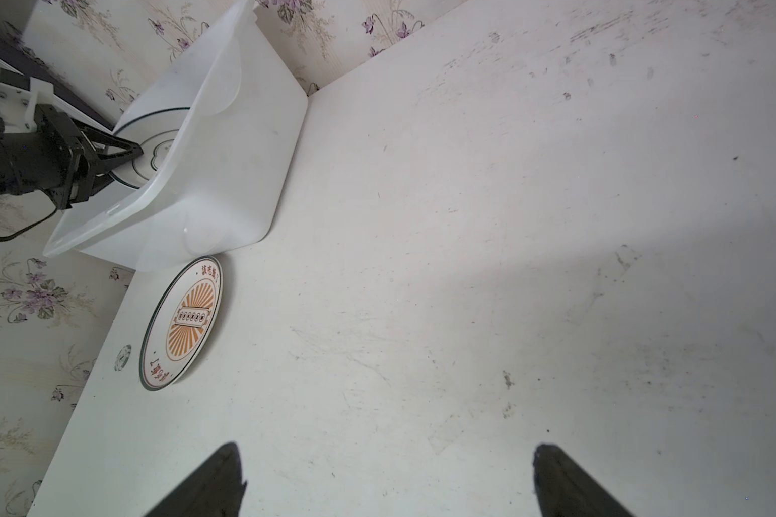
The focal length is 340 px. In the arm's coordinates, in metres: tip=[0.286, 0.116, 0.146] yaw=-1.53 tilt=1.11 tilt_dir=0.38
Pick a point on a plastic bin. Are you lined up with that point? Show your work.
Plastic bin: pixel (205, 204)
Going straight down, the gripper lands at: (516, 472)
Error right in the image ≈ -0.270 m
Error up in the image ≈ 0.252 m
Image right, in the arm's axes = (cos(yaw), sin(yaw)) = (cos(-1.53), sin(-1.53)) = (0.041, -0.999)
Image up, in the arm's axes = (-sin(yaw), cos(yaw)) = (0.999, 0.041)
Move = error right × image right + error up × image up = -0.270 × (0.041, -0.999) + 0.252 × (0.999, 0.041) = (0.241, 0.280) m
Goal = tip + move = (0.286, 0.116) + (0.241, 0.280) = (0.527, 0.396) m
Length of the move = √(0.241² + 0.280²) = 0.369 m
Lined up (within 0.02 m)? 0.369 ≥ 0.02, so no
